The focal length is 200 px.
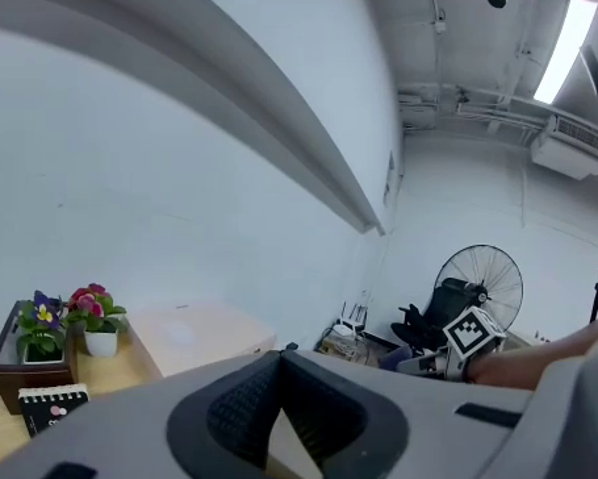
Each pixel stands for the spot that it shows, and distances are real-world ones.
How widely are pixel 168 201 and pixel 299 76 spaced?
49.9 centimetres

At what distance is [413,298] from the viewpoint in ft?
7.662

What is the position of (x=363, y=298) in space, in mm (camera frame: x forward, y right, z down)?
(2501, 856, 757)

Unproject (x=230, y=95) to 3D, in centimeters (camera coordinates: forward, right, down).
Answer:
(50.1, -19.0, -43.0)

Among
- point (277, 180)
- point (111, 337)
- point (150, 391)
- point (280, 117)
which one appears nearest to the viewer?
point (150, 391)

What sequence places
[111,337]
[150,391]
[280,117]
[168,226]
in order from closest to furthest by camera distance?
[150,391]
[111,337]
[168,226]
[280,117]

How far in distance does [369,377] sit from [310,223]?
3.324 ft

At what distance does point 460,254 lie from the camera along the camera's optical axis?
7.114 ft

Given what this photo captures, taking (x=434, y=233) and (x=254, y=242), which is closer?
(x=254, y=242)

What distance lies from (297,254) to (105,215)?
2.715 ft

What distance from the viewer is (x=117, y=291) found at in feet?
1.102

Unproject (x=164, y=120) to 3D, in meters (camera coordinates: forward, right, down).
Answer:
(0.369, -0.303, -0.286)

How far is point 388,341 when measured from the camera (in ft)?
7.719

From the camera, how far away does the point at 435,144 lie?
2.443m

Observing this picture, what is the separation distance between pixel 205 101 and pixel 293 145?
423 mm

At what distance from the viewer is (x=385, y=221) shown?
2290mm

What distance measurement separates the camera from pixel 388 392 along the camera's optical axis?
0.202 feet

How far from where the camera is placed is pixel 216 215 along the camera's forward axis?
55.4cm

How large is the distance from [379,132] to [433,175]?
5.339 feet

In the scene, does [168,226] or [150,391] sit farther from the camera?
[168,226]

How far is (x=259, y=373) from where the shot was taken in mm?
81

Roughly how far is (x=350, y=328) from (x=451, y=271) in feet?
5.130
